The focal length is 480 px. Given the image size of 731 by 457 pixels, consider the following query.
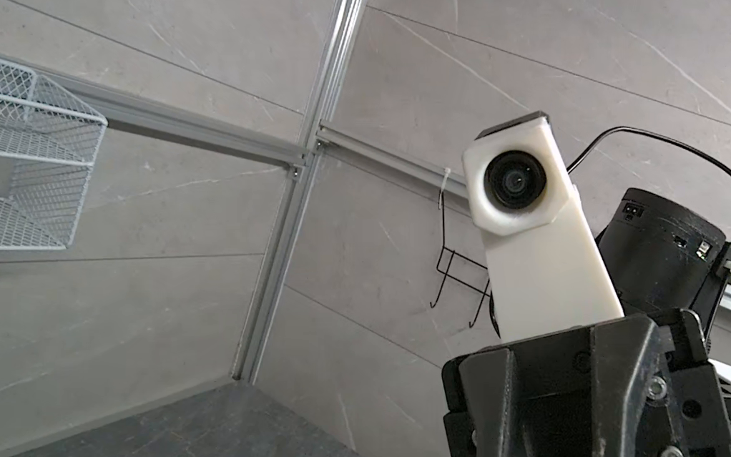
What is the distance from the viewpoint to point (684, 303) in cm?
21.3

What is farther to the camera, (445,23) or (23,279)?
(445,23)

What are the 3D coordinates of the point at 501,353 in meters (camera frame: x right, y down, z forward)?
(0.046, 0.040, 0.155)

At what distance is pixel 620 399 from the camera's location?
0.11 meters

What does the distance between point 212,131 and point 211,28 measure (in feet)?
0.42

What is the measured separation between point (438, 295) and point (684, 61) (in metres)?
0.51

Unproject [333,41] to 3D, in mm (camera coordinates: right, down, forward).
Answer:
(-43, -300, 908)

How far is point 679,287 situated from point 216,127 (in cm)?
68.4

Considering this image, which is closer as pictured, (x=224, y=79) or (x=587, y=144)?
(x=587, y=144)

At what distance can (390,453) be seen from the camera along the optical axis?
2.859 ft

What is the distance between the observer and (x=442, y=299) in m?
0.82

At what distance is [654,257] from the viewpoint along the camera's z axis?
0.700 feet

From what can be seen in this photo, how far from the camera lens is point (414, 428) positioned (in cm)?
84.8

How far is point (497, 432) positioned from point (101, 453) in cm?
72.7

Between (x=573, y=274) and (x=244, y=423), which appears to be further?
(x=244, y=423)

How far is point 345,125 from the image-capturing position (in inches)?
36.50

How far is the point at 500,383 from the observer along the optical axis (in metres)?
0.14

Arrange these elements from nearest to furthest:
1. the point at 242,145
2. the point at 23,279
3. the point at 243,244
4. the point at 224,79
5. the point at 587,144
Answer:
the point at 23,279 < the point at 587,144 < the point at 224,79 < the point at 242,145 < the point at 243,244

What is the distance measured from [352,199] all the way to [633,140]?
0.49 m

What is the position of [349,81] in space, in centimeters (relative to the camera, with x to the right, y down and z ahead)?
(-1.7, -24.3, 92.4)

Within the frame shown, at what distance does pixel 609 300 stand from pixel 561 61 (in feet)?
2.17

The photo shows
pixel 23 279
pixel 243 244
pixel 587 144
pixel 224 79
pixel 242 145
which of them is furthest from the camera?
pixel 243 244

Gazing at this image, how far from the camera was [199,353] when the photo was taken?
90.8 centimetres
